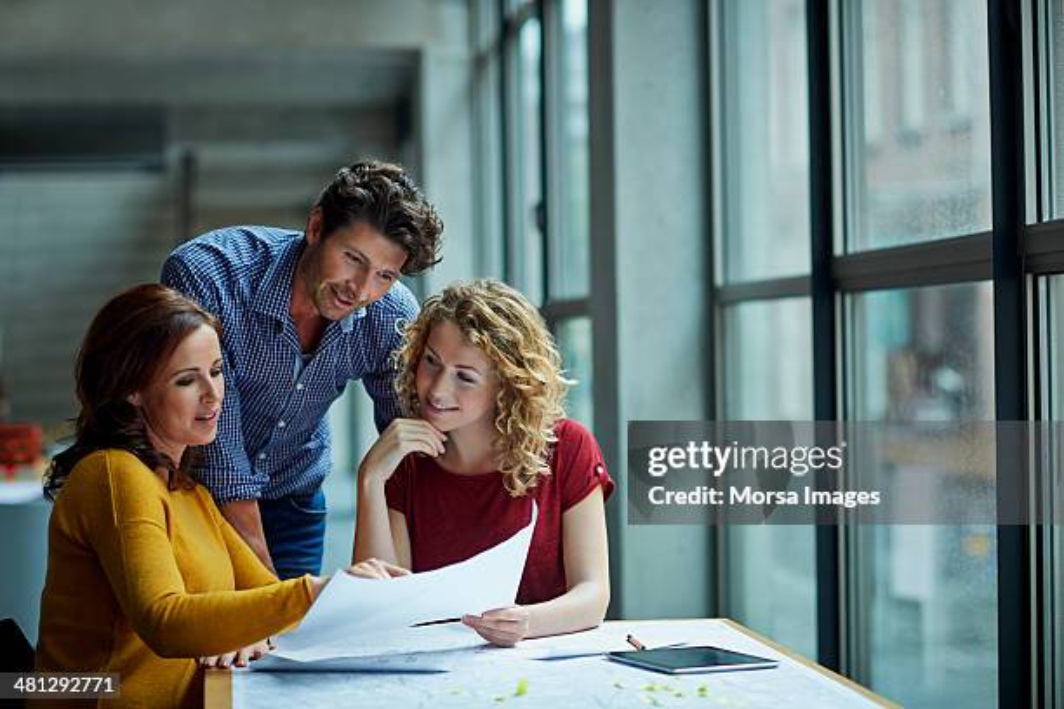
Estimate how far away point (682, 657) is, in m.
3.734
